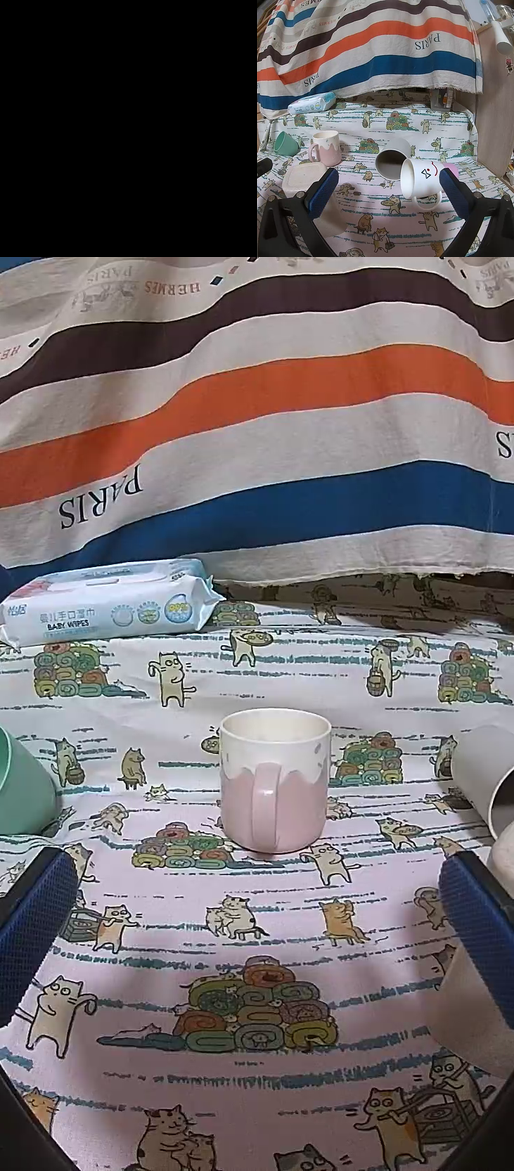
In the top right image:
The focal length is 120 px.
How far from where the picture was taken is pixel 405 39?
1.068ft

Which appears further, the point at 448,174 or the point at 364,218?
the point at 364,218

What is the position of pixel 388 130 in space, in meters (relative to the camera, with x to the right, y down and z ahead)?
(0.010, 0.005, 0.399)

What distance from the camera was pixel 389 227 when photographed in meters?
0.143

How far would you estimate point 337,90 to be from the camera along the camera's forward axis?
459 millimetres

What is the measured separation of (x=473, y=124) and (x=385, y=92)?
1.292ft

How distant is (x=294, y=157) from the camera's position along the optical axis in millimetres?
339

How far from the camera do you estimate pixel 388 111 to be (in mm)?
392

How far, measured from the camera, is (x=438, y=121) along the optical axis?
0.392 metres

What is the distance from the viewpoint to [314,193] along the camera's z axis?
6.6 cm

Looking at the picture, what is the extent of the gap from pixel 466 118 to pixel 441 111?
113mm

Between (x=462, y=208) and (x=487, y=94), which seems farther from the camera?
(x=487, y=94)

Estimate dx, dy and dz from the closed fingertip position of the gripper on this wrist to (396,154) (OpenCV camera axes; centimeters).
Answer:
(2.7, 3.4, 22.0)

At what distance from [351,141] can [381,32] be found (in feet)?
1.303

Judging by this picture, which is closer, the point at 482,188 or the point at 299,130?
the point at 482,188

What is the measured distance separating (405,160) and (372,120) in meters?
0.202

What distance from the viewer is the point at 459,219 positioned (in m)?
0.139

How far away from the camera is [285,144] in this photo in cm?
35.1

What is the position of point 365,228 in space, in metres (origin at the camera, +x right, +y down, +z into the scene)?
(-0.034, 0.156, 0.141)

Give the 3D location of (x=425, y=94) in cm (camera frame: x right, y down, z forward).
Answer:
(18.2, -16.1, 52.6)

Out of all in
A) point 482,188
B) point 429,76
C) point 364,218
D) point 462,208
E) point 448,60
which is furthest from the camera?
point 429,76

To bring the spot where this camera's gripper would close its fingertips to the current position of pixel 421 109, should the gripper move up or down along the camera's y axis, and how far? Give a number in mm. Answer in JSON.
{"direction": "up", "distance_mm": 105}

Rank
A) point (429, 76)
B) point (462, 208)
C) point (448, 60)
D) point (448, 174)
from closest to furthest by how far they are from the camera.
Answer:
point (462, 208)
point (448, 174)
point (448, 60)
point (429, 76)

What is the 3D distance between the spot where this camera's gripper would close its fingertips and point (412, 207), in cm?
12.4

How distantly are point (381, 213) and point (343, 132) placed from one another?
0.306 m

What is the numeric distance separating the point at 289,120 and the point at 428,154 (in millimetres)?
586

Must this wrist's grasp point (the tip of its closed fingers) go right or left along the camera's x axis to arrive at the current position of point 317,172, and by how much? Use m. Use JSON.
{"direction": "left", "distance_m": 0.094}
